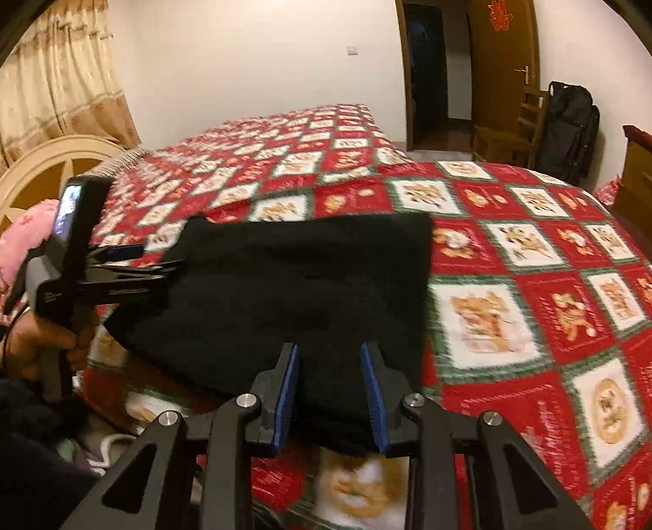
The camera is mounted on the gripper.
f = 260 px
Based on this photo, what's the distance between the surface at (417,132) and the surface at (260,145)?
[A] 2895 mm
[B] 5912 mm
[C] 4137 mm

A

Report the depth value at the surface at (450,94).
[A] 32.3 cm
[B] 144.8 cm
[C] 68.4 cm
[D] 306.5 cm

D

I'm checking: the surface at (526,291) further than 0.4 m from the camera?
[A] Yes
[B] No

B

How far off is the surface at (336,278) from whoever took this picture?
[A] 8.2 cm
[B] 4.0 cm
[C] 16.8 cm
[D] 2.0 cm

C

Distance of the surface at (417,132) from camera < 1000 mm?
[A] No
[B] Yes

A

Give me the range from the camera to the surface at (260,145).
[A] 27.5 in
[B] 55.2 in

A

